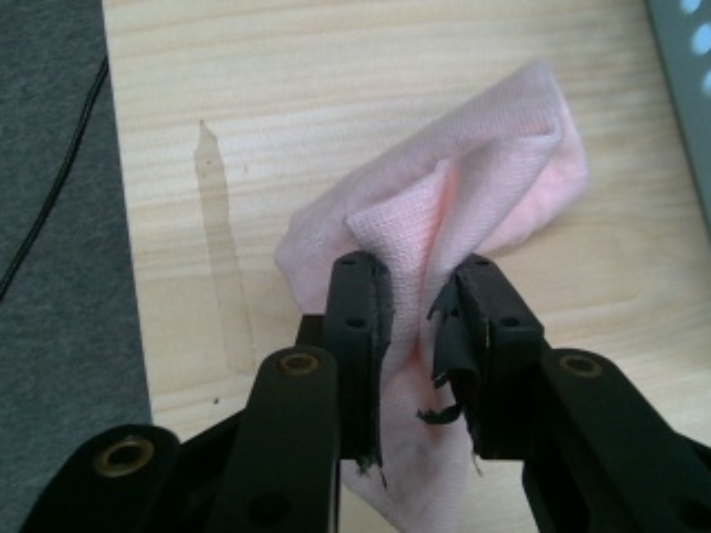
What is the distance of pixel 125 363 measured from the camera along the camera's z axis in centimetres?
79.7

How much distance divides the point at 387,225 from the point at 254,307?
7.6 centimetres

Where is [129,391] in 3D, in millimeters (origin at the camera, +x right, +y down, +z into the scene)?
(-367, 205, 792)

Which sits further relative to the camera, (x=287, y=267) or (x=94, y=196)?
(x=94, y=196)

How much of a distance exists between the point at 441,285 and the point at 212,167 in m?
0.10

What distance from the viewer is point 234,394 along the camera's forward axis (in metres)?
0.17

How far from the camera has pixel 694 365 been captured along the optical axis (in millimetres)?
167

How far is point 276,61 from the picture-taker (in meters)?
0.18

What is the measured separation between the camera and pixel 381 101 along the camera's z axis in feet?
0.58

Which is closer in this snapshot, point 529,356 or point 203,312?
point 529,356

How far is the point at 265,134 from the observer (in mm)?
175

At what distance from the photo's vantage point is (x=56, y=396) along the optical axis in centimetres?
79.4

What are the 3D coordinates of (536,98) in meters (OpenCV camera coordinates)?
(0.048, -0.045, 0.127)

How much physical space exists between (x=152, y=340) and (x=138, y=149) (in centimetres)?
6.8

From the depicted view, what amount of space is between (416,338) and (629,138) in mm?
124

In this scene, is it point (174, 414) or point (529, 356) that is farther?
point (174, 414)

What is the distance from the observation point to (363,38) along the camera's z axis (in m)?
0.18

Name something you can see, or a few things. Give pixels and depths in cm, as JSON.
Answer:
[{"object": "sock", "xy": [454, 200], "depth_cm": 11.4}]
